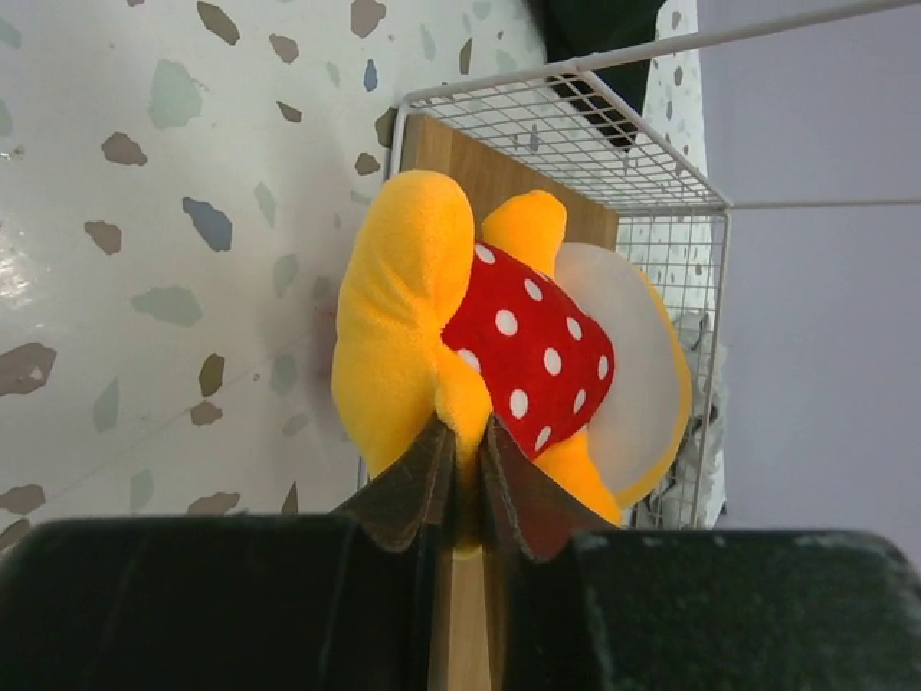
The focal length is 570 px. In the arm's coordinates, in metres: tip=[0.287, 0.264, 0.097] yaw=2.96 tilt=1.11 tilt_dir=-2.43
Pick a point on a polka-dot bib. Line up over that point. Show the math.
Polka-dot bib: at (541, 356)
Where the gripper would land: (280, 387)
Gap right in the picture ≈ 0.025 m
Gap up in the picture ≈ 0.016 m
Picture right, in the arm's axes = (cos(yaw), sin(yaw)) = (cos(2.96), sin(2.96)) = (-0.984, 0.181)
Picture up, in the arm's axes = (-sin(yaw), cos(yaw)) = (-0.181, -0.984)
Move = gap right × picture right + gap up × picture up = 0.025 × (-0.984, 0.181) + 0.016 × (-0.181, -0.984) = (-0.027, -0.011) m
Target = tip + move = (0.287, 0.264) + (-0.027, -0.011) = (0.260, 0.253) m
Length of the move = √((-0.027)² + (-0.011)²) = 0.029 m
Lined up before the move (within 0.02 m)? 0.029 ≥ 0.02, so no
